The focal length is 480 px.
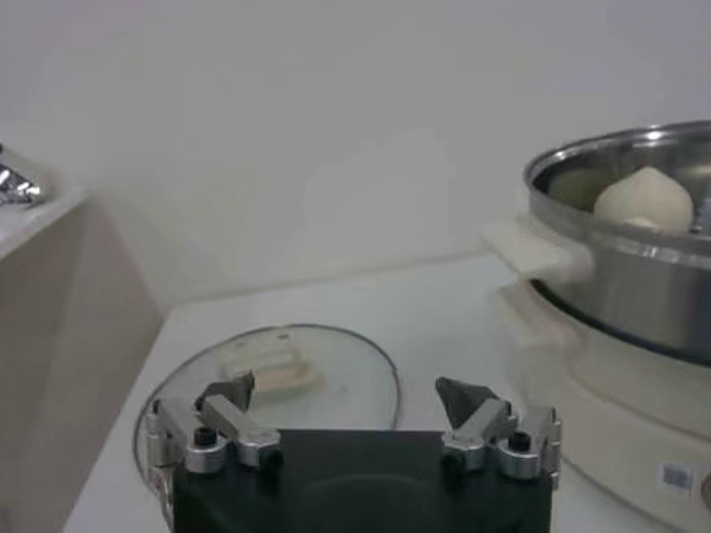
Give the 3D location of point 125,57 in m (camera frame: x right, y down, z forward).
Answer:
(-0.291, -0.263, 0.583)

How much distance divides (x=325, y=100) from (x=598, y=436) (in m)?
0.492

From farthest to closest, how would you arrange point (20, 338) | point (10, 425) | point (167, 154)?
point (10, 425)
point (20, 338)
point (167, 154)

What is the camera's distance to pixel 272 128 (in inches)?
25.14

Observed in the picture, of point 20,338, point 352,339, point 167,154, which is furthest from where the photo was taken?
point 20,338

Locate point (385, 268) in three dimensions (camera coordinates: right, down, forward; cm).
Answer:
(4.5, 0.3, 73.8)

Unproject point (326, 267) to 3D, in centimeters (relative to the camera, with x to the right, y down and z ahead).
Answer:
(-4.6, 0.1, 73.2)

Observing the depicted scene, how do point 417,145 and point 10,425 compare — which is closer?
point 417,145

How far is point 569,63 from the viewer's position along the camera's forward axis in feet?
2.104

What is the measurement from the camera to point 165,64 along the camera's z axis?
0.591 m

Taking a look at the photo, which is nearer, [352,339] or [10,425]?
[352,339]

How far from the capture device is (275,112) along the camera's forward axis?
63.0cm

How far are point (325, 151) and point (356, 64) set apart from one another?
4.68 inches

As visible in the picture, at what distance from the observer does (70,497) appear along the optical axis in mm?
858

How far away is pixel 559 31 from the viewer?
2.041ft

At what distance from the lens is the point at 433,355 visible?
541mm

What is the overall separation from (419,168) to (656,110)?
340 mm

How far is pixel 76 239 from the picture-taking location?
0.671 m

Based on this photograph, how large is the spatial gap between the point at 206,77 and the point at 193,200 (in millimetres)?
167

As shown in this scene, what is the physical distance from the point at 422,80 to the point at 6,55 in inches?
20.73

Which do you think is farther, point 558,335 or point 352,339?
point 352,339

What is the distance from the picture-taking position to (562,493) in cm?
37.0

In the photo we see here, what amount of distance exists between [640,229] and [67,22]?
0.649m
